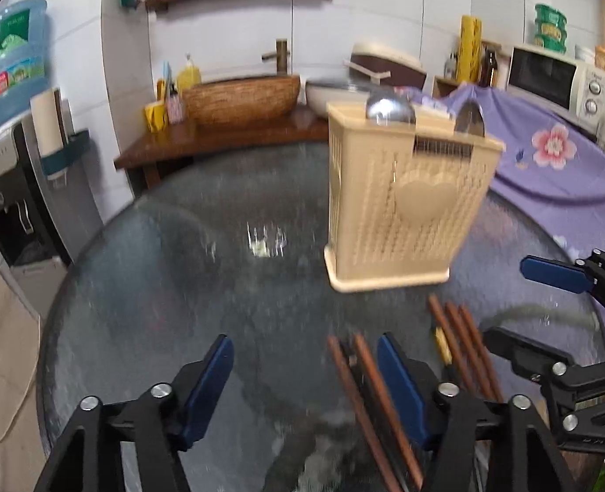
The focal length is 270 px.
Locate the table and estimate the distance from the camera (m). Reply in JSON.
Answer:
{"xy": [175, 257], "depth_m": 0.293}

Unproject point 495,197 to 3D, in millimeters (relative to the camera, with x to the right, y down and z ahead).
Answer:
(387, -107, 438)

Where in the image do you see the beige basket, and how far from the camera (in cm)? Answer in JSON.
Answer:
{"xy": [404, 208], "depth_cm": 19.7}

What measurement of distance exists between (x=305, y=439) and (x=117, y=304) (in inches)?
9.04

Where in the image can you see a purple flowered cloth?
[570,164]

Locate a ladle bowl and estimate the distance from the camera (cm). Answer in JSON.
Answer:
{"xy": [388, 110], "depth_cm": 20.1}

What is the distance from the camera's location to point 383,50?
76.9 cm

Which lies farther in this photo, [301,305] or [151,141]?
[151,141]

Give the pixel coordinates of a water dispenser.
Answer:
(9, 147)

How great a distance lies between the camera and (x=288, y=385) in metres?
0.182

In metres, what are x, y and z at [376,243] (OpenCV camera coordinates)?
(0.062, -0.003, 0.222)

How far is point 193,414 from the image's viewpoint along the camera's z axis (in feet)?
0.205

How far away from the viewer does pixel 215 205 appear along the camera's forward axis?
0.382m

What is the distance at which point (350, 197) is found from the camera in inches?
7.44

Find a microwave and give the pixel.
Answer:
(553, 77)

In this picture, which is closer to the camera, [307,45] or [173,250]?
[173,250]

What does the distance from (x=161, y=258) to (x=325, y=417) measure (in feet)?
0.817

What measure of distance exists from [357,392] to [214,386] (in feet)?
0.408

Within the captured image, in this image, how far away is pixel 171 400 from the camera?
63 mm

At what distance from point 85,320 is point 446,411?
1.054 ft

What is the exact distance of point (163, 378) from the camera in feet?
0.587

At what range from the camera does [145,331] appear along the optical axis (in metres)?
0.213

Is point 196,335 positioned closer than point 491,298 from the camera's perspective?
Yes
